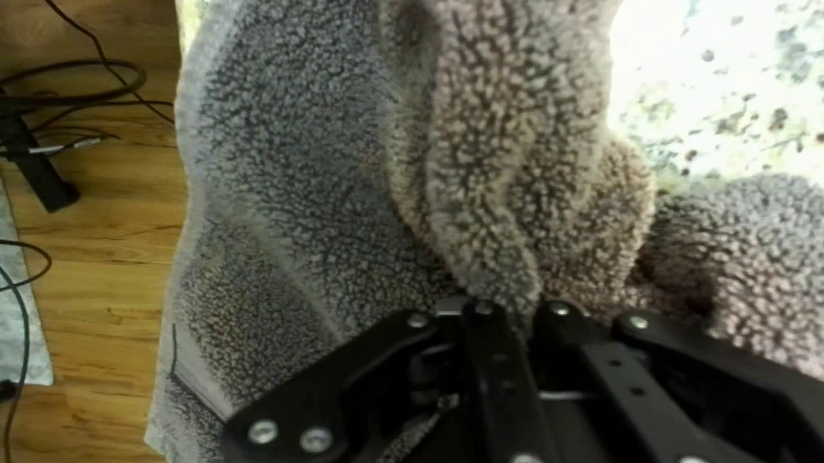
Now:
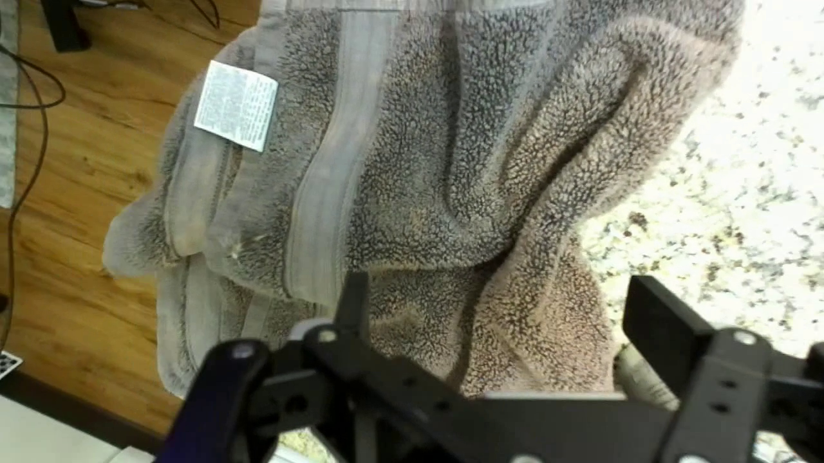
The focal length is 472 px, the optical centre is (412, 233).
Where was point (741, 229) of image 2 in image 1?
out of view
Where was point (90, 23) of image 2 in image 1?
[72, 173]
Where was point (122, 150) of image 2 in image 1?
[141, 289]
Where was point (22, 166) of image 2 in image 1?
[50, 337]
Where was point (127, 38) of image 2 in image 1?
[112, 175]
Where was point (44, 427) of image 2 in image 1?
out of view
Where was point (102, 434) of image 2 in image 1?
out of view
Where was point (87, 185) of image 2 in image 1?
[118, 335]
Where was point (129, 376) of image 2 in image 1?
out of view
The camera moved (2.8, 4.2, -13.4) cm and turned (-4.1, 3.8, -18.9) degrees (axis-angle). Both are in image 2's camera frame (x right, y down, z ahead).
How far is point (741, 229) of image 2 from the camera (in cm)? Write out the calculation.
Same point in image 1: out of view, so can't triangulate
Estimated depth ≈ 29.2 cm
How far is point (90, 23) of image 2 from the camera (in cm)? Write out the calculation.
Same point in image 1: (72, 173)
Lens distortion: small
With the camera's turn undone = (72, 173) rotated by (4.1, -3.8, 18.9) degrees = (62, 14)
Shift in x = 62 - 90 = -28 px
Pixels from centre = 62 - 412 = -350 px
Depth = (focal length · move right - pixels from centre · move ahead) / shift = (472 · 2.8 - (-350) · (-13.4)) / (-28) = (1321.6 - 4690) / (-28) = -3368.4 / (-28) = 120.3 cm
